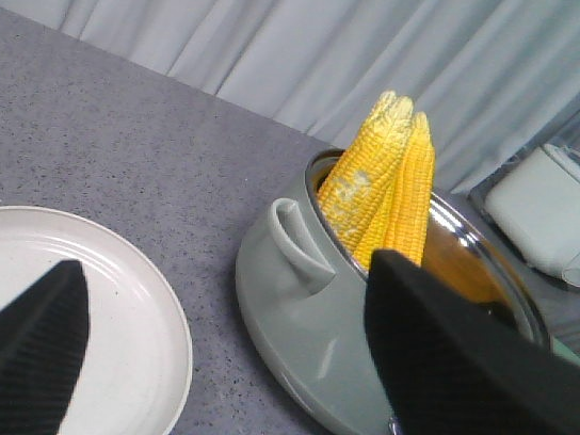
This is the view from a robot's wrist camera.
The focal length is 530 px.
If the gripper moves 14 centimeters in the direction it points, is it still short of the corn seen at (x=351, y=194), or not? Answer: Yes.
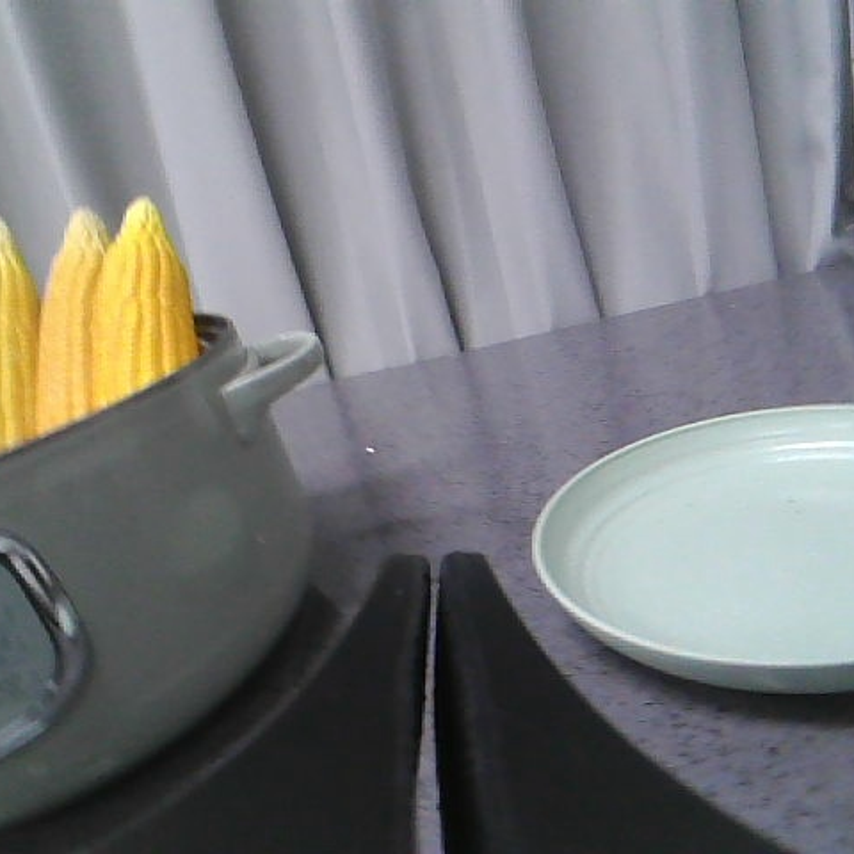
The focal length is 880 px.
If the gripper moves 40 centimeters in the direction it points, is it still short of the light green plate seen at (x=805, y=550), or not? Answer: No.
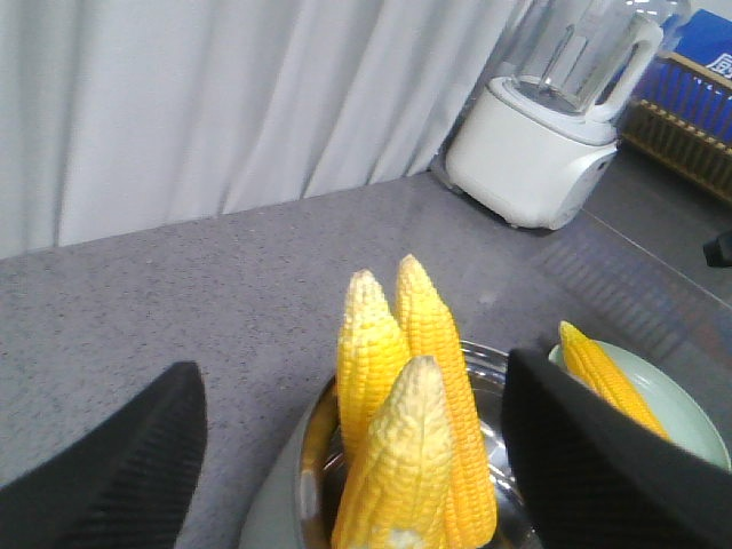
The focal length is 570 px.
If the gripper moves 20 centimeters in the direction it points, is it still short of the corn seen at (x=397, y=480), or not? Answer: No.
